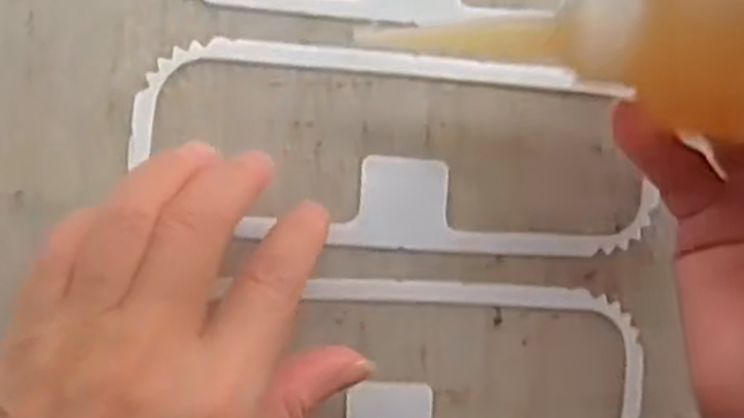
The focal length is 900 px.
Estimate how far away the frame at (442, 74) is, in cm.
32.2
